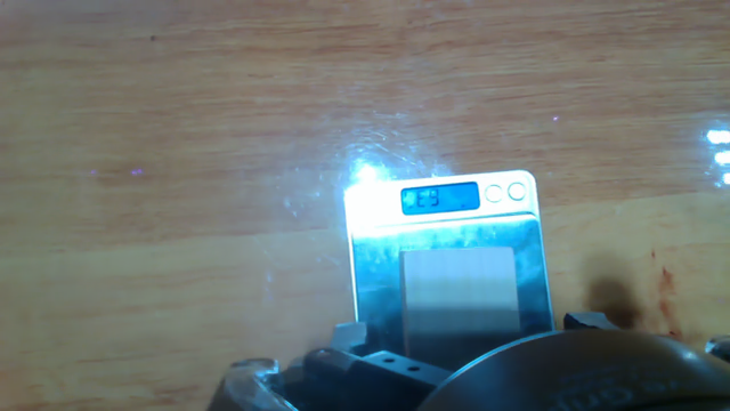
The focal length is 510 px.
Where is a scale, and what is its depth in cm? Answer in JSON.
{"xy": [452, 290], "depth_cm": 22.4}
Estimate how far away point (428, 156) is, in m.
0.299
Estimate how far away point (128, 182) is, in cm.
30.1
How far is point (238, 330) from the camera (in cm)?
29.1
